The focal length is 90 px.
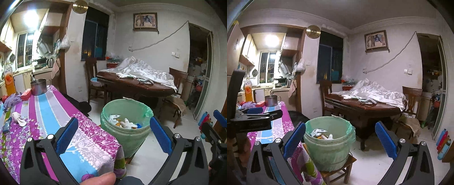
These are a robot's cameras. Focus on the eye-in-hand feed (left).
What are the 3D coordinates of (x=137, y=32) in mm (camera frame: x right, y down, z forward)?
(555, -1451, 1630)

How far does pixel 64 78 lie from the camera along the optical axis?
53.52 inches

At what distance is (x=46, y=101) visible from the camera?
0.388m

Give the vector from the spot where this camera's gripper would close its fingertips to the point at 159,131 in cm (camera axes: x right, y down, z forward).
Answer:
(5.1, 0.7, -5.0)

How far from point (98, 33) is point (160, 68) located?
5.448ft

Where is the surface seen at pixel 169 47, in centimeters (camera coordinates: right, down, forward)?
(113.6, -94.3, 133.7)

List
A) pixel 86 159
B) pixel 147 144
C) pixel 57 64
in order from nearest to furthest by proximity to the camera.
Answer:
pixel 86 159 < pixel 147 144 < pixel 57 64

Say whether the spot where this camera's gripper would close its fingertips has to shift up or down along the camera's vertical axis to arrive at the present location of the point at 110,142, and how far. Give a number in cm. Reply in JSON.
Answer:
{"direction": "down", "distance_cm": 11.3}

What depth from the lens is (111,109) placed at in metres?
0.476

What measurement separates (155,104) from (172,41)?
57.13 inches

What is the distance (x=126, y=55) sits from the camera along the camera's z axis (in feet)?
6.558

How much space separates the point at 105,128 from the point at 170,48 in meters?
1.880

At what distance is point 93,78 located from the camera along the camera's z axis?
1707 mm

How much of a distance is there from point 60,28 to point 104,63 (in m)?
1.393

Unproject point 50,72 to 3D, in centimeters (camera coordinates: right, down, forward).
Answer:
(-121.8, -40.9, 129.4)

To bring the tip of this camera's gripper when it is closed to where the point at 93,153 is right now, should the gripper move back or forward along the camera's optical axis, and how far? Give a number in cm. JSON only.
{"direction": "forward", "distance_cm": 6.1}

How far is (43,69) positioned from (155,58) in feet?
7.445

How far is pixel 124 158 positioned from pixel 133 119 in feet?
0.902

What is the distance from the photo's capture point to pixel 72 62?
1381 mm

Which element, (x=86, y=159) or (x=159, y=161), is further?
(x=159, y=161)

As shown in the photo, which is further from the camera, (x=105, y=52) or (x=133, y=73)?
(x=105, y=52)

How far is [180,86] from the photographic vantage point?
1.387m

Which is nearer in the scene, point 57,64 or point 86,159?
point 86,159

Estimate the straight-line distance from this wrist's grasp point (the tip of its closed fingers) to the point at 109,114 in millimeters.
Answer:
346

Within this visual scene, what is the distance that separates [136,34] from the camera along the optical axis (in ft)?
5.446

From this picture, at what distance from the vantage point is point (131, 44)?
1846mm

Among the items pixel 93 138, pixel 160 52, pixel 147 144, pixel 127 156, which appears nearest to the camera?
pixel 93 138
